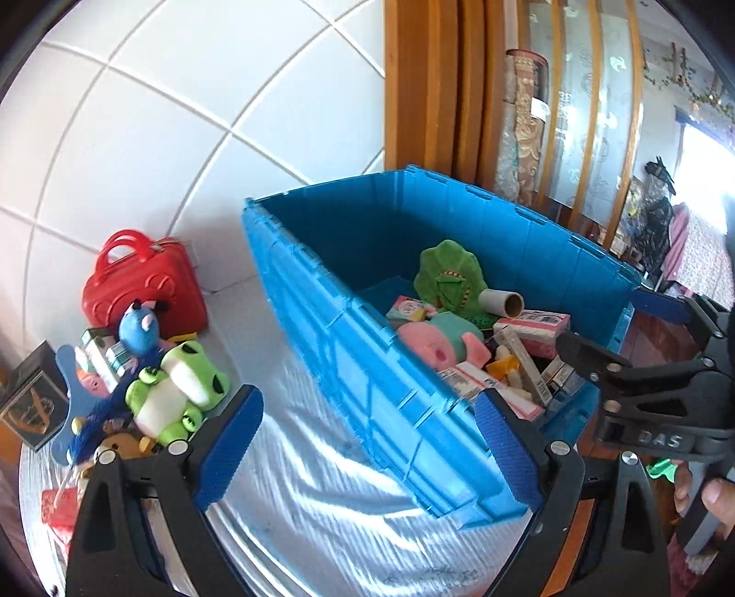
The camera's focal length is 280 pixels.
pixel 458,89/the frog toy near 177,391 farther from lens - pixel 458,89
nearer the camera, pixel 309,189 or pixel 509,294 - pixel 509,294
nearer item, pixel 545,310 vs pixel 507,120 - pixel 545,310
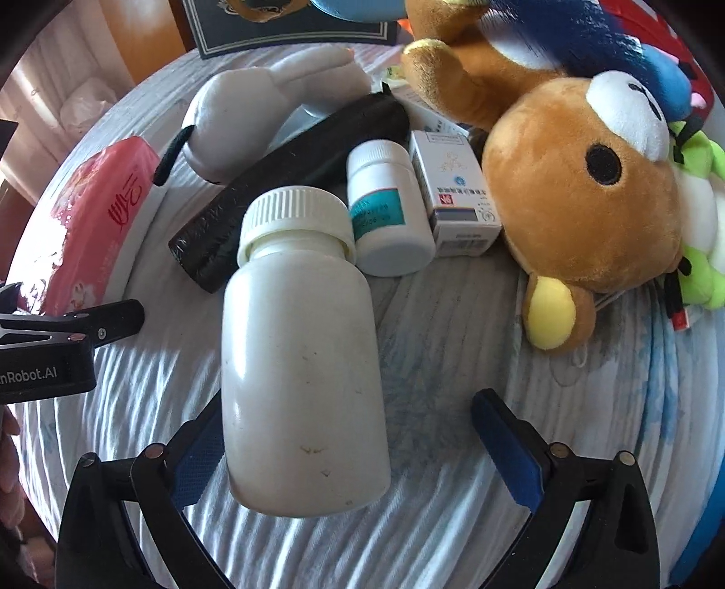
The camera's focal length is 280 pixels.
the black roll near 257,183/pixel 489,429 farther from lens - the black roll near 257,183
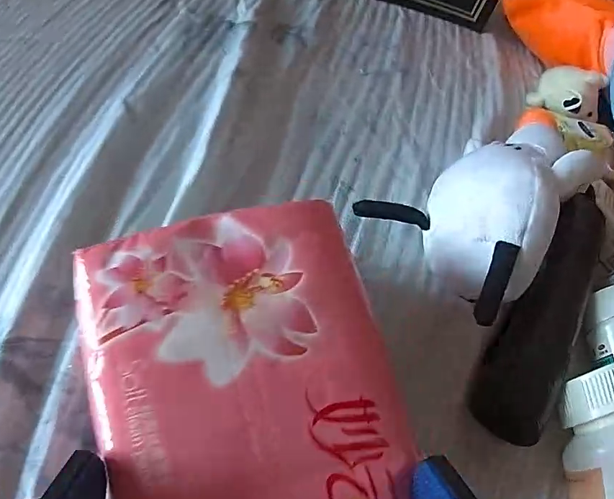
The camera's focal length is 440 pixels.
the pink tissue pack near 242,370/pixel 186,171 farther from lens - pixel 186,171
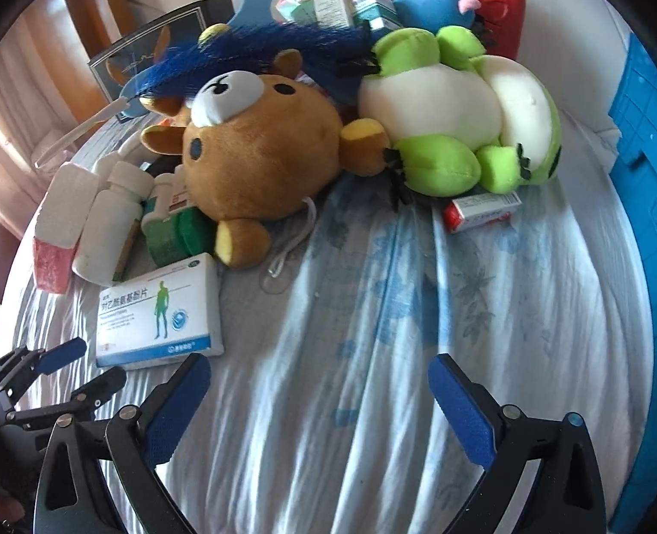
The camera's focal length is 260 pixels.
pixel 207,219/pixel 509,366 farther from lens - pixel 207,219
